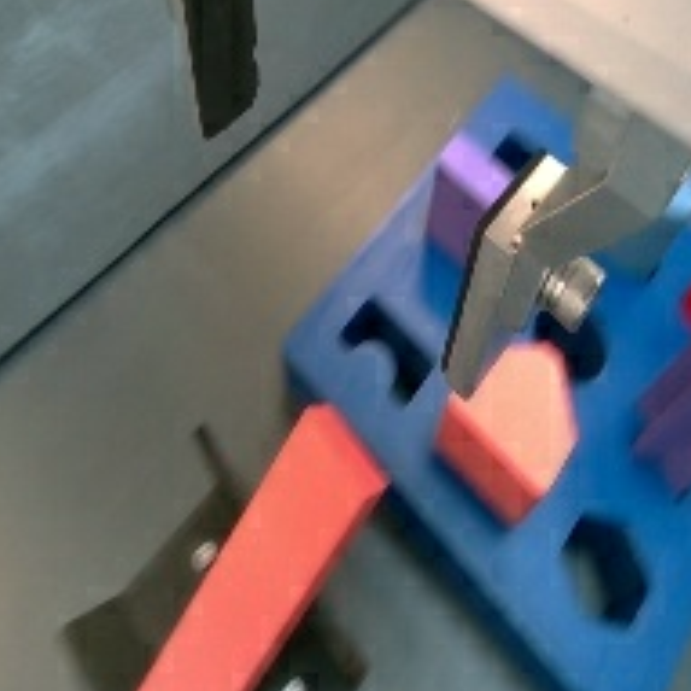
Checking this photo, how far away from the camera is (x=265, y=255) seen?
1.347 ft

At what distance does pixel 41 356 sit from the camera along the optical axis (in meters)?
0.376

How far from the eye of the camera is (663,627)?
285 millimetres

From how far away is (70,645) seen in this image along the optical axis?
28.0cm

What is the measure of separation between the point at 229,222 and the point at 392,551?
0.214 metres

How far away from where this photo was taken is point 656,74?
0.232 ft

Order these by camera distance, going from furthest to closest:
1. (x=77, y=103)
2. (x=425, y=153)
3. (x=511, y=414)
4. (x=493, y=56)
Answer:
1. (x=493, y=56)
2. (x=425, y=153)
3. (x=77, y=103)
4. (x=511, y=414)

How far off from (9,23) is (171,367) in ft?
0.657

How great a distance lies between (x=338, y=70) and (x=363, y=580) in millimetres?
315

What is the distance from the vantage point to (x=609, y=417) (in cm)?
32.2

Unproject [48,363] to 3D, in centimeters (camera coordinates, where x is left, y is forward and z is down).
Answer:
(20.4, 37.4, 0.9)

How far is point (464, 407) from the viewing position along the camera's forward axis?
266mm

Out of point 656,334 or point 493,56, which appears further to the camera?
point 493,56

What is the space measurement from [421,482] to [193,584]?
138 millimetres

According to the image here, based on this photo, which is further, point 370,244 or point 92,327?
point 92,327

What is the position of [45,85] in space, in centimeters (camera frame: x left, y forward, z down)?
(20.3, 36.4, -13.2)

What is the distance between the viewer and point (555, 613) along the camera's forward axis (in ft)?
0.934

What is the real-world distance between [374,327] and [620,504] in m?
0.157

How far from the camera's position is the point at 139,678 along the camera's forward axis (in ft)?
0.966

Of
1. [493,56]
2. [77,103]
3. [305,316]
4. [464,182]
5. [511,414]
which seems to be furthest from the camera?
[493,56]

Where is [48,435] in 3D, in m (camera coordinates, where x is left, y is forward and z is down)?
(0.194, 0.356, 0.044)

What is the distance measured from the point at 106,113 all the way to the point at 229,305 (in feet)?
0.441

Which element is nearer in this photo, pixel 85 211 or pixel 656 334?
pixel 656 334
